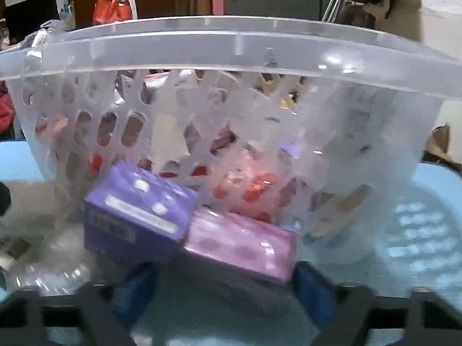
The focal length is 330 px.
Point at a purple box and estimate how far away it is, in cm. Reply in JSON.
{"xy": [138, 214], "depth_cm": 14.3}
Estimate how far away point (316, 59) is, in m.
0.111
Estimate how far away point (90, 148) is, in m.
0.161
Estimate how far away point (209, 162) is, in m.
0.157
